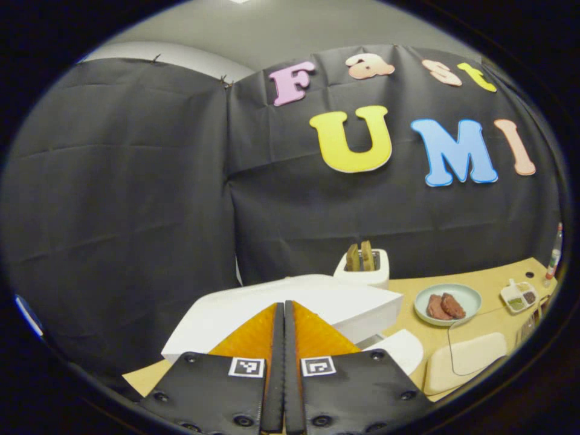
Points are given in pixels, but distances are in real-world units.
Input: need distance the point at (x=138, y=324) to the point at (x=121, y=261)
Output: 0.332 meters
Input: Depth reading at the point at (x=121, y=261)?
Output: 0.507 meters
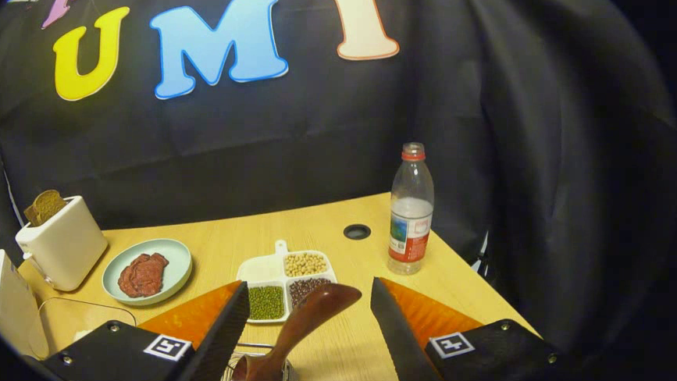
Input: need distance the point at (x=321, y=217) to the point at (x=301, y=64)
Output: 0.437 meters
Input: Depth reading at the point at (x=200, y=20)?
Output: 0.433 meters
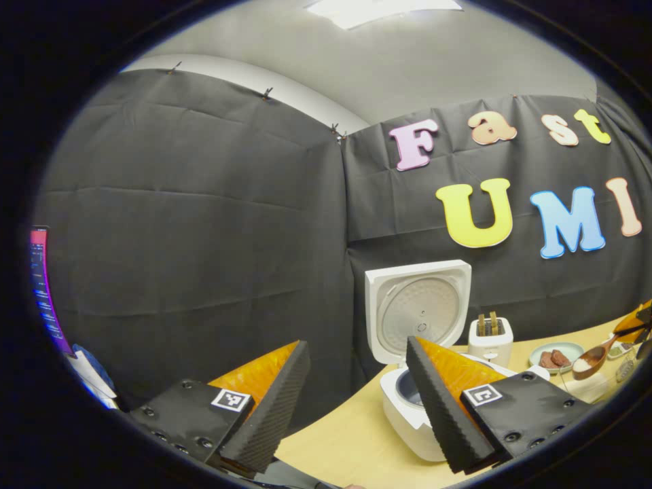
Input: need distance the point at (x=384, y=214) to the point at (x=206, y=143)
Output: 0.918 meters
Input: Depth reading at the point at (x=510, y=346)?
Output: 0.354 meters
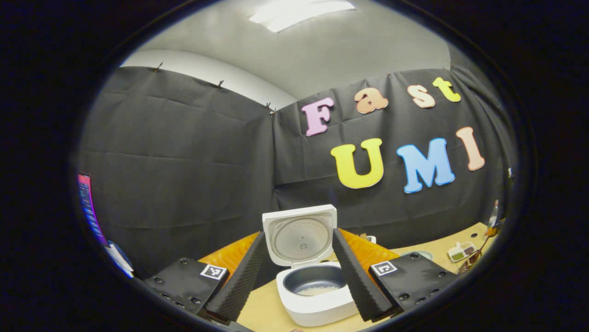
Input: need distance the point at (x=337, y=96) to the point at (x=413, y=114)
Output: 0.632 meters
Input: Depth reading at the point at (x=312, y=270)?
Output: 0.423 meters
